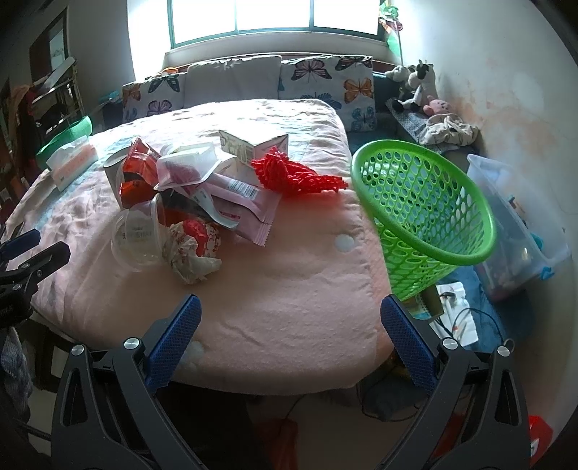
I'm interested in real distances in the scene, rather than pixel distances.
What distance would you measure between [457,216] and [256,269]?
1.294 ft

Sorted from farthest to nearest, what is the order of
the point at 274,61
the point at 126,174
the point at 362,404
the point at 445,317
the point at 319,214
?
the point at 274,61, the point at 445,317, the point at 362,404, the point at 319,214, the point at 126,174

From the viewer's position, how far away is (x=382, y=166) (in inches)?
15.37

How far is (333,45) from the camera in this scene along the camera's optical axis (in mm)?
1404

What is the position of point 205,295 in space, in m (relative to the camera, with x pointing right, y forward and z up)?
(-0.077, 0.186, -0.056)

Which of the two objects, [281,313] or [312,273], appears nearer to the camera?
[281,313]

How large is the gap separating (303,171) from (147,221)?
18.3cm

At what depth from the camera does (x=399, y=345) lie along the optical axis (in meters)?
0.085

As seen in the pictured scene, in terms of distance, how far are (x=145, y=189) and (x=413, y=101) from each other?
132.5cm

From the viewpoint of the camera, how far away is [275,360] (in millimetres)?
152

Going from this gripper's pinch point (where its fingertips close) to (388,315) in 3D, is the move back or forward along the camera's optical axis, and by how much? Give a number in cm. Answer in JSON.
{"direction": "back", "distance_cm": 2.8}

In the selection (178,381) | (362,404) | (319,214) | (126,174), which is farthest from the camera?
(362,404)

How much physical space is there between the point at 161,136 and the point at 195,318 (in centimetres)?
51.9

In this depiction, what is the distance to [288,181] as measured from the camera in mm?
240

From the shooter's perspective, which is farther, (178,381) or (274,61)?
(274,61)

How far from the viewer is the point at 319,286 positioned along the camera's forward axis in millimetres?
194

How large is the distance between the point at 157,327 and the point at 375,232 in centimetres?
22.8

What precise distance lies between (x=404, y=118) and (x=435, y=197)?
3.081ft

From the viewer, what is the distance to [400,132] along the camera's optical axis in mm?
1132

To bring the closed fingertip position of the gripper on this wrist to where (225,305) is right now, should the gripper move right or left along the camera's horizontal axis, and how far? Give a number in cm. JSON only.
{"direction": "left", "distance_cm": 5.8}

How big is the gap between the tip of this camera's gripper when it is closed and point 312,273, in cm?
7.6

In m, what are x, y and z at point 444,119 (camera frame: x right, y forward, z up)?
(0.732, 0.768, 0.539)

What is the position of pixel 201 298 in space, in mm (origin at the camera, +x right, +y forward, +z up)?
(-80, 184, -59)

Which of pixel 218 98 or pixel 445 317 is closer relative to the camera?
pixel 445 317

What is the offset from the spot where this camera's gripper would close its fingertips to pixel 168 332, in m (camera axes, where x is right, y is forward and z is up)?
(-0.051, -0.054, -0.004)

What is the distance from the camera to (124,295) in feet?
0.583

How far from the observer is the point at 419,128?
917 mm
